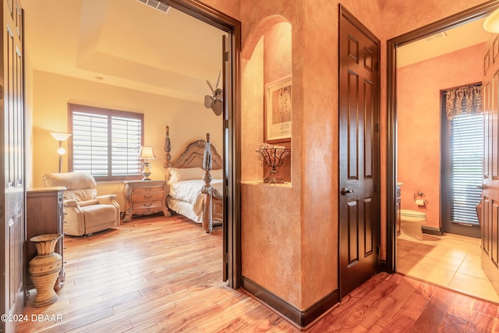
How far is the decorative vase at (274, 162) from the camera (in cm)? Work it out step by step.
Edge pixels: (273, 144), (273, 183)
Physical size ≈ 33.5 cm
Size in pixels = 183 - 144 = 39 px
Focal length ≈ 230 px
Distance = focal length · physical size / size in pixels = 230 · 33.5 / 39 = 197.6 cm
